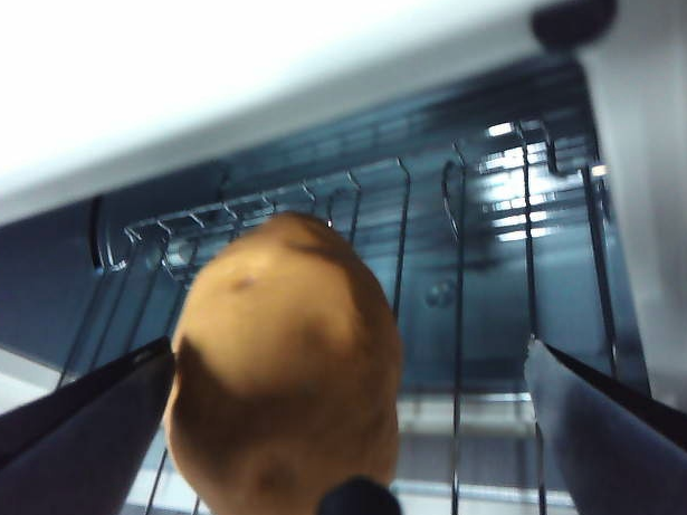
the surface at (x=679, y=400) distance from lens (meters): 0.145
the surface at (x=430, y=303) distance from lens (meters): 0.248
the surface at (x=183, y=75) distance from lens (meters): 0.100
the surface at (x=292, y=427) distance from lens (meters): 0.108
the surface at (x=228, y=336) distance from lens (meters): 0.117
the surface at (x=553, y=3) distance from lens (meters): 0.075
